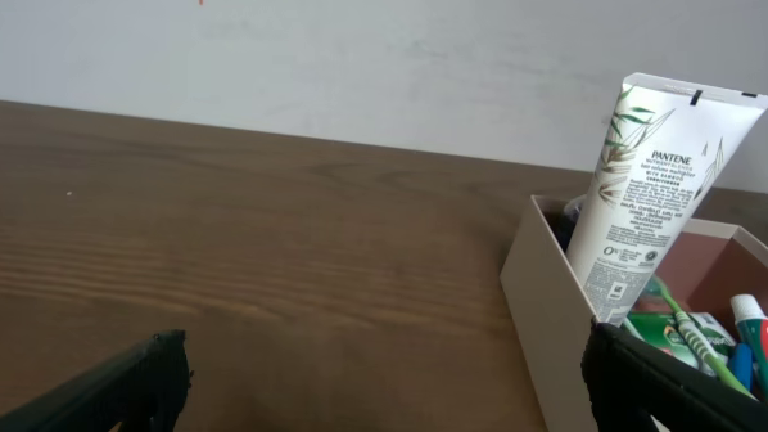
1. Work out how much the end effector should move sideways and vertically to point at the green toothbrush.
23.5 cm to the right and 15.6 cm down
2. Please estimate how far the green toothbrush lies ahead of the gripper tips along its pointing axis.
14.0 cm
